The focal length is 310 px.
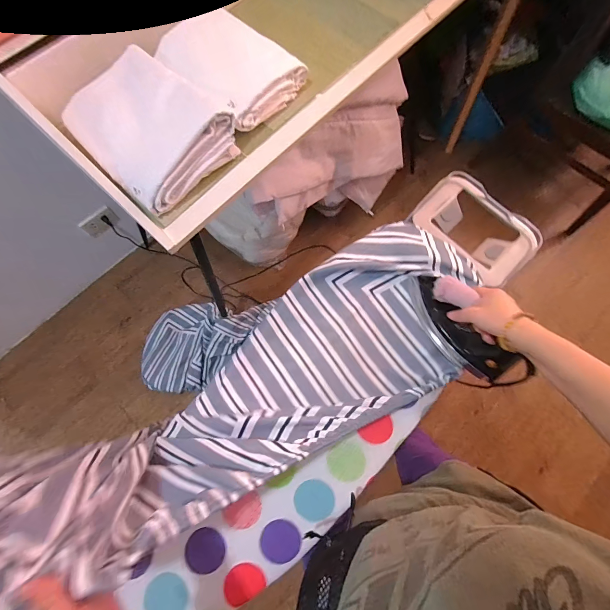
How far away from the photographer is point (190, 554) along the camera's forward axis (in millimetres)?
461

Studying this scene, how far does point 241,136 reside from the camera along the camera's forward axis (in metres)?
0.634

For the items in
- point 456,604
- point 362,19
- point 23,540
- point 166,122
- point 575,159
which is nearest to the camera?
point 456,604

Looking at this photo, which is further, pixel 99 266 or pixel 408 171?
pixel 408 171

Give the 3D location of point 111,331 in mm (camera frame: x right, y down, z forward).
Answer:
(-748, 101, 1187)

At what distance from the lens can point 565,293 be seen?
1.419m

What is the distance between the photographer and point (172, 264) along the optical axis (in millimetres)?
1306

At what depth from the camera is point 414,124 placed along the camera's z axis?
150.9 cm

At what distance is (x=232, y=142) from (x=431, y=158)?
1.356 m

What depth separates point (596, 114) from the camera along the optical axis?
105.5 centimetres

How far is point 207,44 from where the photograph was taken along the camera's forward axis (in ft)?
2.113

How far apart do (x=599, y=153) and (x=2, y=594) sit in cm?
176.5

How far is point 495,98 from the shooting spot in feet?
4.183

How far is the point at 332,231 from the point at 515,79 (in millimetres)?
897

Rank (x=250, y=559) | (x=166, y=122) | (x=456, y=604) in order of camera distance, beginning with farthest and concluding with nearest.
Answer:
(x=166, y=122)
(x=250, y=559)
(x=456, y=604)

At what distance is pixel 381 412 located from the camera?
19.36 inches

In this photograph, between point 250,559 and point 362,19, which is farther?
point 362,19

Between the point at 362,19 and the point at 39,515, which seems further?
the point at 362,19

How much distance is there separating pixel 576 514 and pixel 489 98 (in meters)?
1.608

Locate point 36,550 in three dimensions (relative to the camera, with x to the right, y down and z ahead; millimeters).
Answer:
(-224, 205, 256)

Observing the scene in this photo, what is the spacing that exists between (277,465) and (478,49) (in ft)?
5.085

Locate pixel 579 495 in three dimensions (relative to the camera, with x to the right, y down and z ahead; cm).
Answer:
(94.0, 65.2, 105.0)

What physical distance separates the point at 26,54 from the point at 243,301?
0.911 meters
